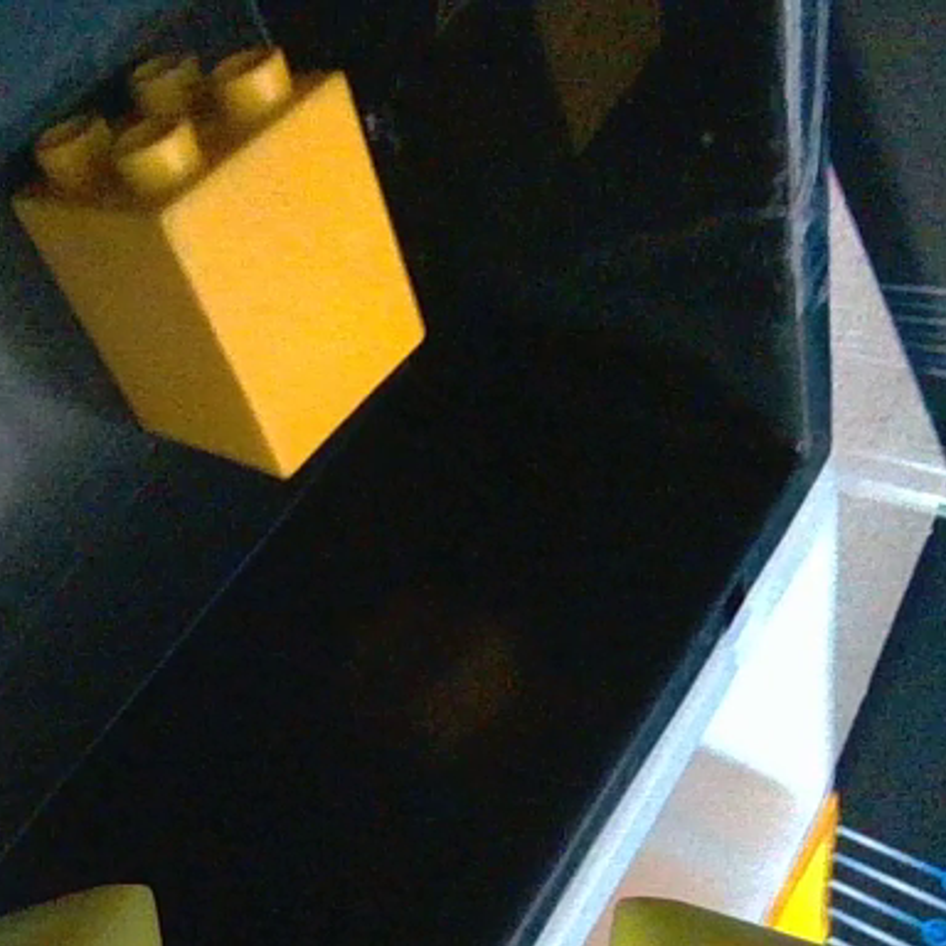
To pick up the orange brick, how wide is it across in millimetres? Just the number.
43

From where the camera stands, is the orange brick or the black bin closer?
orange brick

